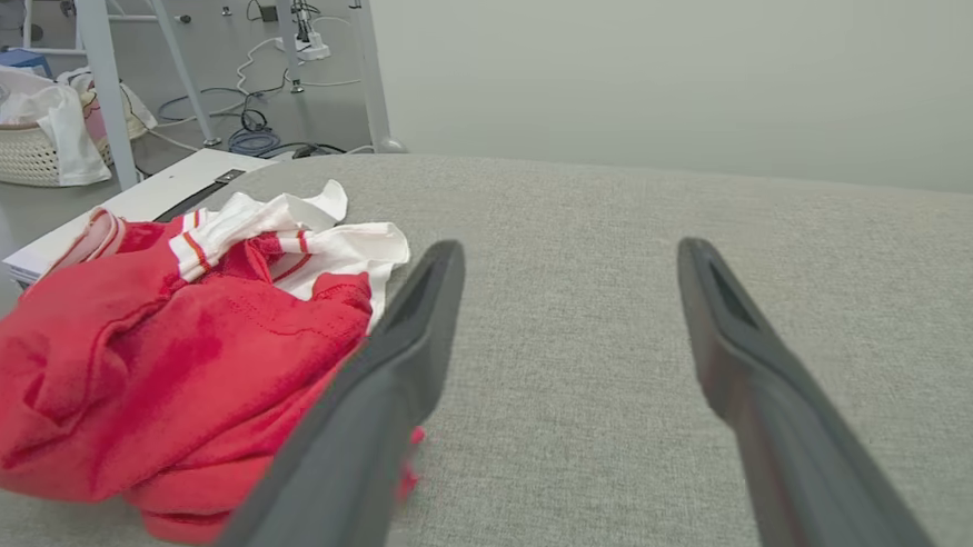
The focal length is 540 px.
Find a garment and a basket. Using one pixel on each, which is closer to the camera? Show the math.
Garment: at (151, 370), depth ~ 21.6 cm
Basket: at (8, 148), depth ~ 105.0 cm
Comparison: 21.6 < 105.0
Answer: garment
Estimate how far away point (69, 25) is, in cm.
195.7
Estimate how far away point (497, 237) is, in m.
0.367
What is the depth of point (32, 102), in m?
1.039
